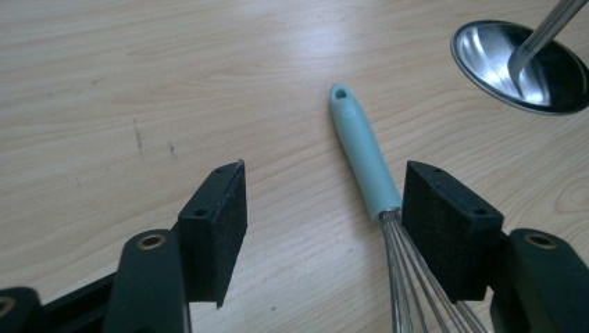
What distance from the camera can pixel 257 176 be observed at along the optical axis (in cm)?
21.7

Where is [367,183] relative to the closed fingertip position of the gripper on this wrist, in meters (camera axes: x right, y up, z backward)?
(0.038, -0.004, -0.083)

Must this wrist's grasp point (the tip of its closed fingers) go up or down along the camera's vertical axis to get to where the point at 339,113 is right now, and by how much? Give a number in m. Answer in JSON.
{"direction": "up", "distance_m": 0.049}

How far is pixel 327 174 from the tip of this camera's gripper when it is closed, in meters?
0.111

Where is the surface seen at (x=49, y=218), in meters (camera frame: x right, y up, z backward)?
(-0.154, -0.032, -0.187)

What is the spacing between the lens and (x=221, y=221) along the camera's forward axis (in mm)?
76

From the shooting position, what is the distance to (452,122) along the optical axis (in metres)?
0.264

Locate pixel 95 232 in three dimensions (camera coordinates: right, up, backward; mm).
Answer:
(-124, -41, -185)

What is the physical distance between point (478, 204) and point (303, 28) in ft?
0.945

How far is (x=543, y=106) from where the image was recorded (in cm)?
28.1

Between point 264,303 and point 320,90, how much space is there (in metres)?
0.179

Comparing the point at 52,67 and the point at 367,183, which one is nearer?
the point at 367,183

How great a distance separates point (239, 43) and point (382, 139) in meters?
0.165

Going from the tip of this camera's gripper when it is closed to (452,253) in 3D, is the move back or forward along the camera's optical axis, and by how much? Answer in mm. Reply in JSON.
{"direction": "back", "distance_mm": 37}

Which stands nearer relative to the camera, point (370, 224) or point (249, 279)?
point (249, 279)

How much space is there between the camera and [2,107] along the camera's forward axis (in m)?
0.227

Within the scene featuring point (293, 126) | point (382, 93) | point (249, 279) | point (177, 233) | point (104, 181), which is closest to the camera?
point (177, 233)

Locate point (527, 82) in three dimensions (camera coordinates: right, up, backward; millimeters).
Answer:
(229, 83, -295)

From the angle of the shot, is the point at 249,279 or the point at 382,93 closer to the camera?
the point at 249,279

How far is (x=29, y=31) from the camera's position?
10.78 inches

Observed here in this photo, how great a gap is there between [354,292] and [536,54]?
1.062ft

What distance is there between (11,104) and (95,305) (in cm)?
25.3

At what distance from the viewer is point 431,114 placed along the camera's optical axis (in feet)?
0.877

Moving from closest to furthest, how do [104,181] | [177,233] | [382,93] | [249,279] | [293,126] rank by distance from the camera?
[177,233] < [249,279] < [104,181] < [293,126] < [382,93]

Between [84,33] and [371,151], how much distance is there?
0.283 metres

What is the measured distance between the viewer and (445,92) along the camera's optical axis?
28.4 cm

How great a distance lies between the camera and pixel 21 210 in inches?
7.41
